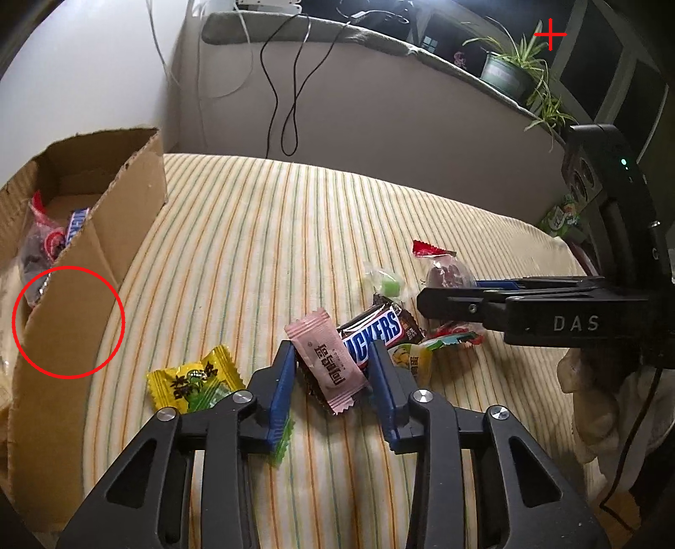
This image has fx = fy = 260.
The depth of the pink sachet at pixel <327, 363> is 113 mm.
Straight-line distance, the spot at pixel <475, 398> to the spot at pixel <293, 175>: 241 mm.
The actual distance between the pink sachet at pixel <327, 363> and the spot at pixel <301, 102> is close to 521 mm.
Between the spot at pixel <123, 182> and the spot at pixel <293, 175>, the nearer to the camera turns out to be the spot at pixel <123, 182>.
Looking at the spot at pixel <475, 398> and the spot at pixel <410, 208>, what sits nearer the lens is the spot at pixel <475, 398>.
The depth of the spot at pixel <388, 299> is 160 mm.
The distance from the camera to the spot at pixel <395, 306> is 152 mm.
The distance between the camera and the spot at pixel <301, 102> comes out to 439 mm.
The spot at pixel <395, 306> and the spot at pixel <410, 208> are 140 mm apart.
